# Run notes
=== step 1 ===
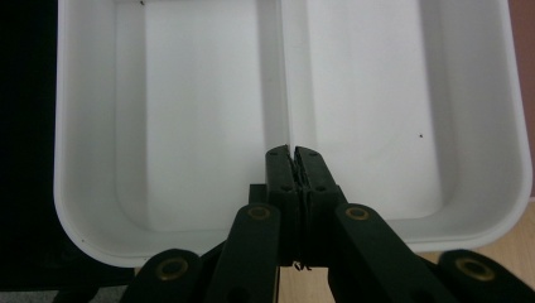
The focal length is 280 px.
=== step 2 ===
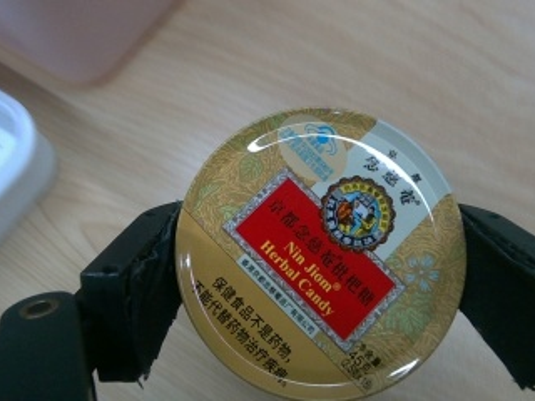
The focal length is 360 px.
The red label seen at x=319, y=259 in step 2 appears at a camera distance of 7.9 cm.
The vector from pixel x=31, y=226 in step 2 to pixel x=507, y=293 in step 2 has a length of 19.0 cm.
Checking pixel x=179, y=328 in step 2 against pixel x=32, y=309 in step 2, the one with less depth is pixel x=32, y=309 in step 2.
